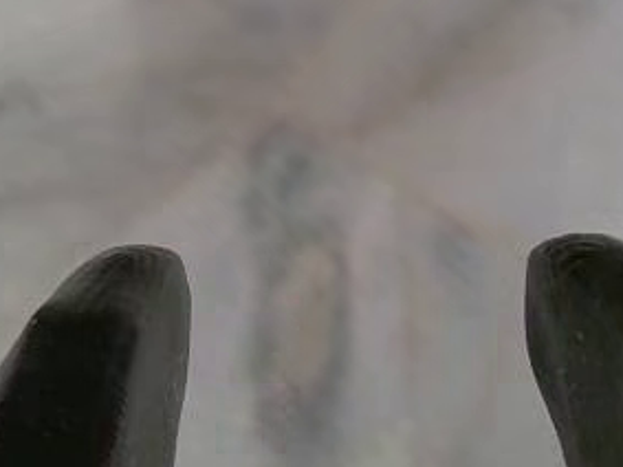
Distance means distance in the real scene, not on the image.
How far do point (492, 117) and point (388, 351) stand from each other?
21.2 cm

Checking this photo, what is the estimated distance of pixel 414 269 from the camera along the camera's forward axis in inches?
27.21

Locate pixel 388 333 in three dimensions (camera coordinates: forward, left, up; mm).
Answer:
(679, -58, -75)

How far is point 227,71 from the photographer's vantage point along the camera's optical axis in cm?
76.6

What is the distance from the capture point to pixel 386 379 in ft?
2.200

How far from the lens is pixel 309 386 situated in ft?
2.214

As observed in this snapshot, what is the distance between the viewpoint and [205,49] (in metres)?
0.773

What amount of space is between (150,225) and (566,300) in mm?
662

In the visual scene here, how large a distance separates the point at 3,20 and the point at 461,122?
16.32 inches

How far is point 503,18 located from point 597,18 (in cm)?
8.0

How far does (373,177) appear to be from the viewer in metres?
0.720

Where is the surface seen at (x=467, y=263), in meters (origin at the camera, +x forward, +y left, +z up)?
(0.689, -0.120, -0.023)

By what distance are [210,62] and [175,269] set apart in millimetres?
696

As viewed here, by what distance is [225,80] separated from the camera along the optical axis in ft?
2.507

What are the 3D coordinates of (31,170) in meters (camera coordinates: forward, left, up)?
(0.764, 0.241, 0.054)

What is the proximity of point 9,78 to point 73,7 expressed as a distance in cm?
8.4

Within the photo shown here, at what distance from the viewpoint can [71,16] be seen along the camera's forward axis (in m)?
0.786

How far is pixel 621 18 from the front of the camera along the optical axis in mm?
761
